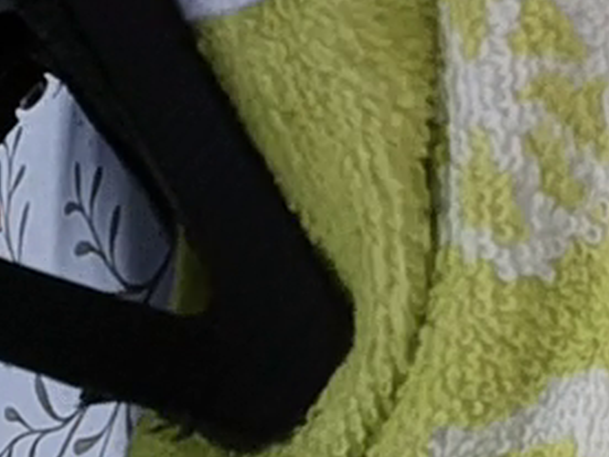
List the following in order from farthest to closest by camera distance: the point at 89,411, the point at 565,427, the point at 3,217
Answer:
the point at 3,217 → the point at 89,411 → the point at 565,427

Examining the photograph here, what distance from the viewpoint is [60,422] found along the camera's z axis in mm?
137

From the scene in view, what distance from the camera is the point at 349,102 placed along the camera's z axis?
0.249 feet

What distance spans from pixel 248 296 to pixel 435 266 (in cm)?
1.9

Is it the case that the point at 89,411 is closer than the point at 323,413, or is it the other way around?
the point at 323,413

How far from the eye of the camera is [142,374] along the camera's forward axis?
0.07 metres

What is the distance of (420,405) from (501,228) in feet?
0.06

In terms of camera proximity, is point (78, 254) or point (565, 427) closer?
point (565, 427)

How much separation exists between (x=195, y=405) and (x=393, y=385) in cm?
2.0

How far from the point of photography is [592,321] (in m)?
0.07

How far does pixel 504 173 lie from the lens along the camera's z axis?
0.228ft

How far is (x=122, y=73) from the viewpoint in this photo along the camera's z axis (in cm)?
7.2

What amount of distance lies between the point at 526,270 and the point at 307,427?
0.090 feet

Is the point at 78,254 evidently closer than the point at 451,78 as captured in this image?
No

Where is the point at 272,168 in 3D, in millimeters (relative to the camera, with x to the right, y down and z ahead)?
(-3, -6, 79)

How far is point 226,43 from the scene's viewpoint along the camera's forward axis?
78 mm

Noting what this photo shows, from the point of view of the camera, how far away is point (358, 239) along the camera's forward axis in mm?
77

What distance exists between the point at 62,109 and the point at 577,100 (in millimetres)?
115

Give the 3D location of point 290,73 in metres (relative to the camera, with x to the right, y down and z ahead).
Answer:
(-0.001, -0.016, 0.077)

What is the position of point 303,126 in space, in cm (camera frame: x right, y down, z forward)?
(0.0, -1.0, 7.8)

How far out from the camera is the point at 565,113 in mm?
68

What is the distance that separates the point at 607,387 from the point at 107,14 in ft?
0.19

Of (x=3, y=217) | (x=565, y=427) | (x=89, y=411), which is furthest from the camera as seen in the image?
(x=3, y=217)
